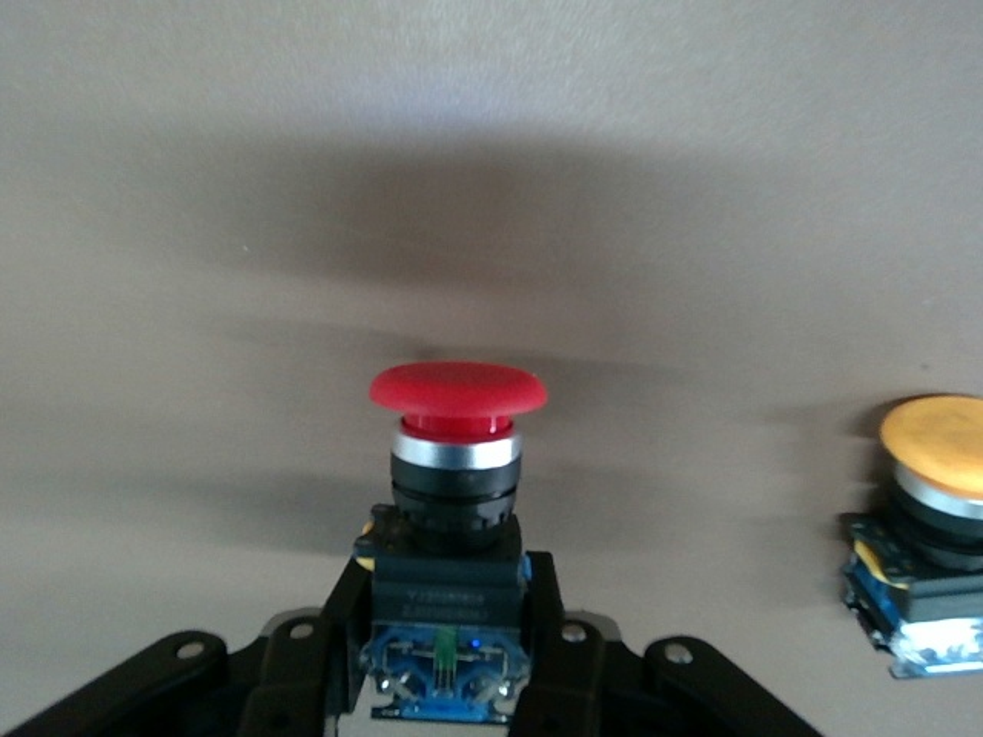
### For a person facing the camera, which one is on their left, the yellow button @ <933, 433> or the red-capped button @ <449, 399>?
the yellow button

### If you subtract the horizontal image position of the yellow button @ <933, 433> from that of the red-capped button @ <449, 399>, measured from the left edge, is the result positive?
no

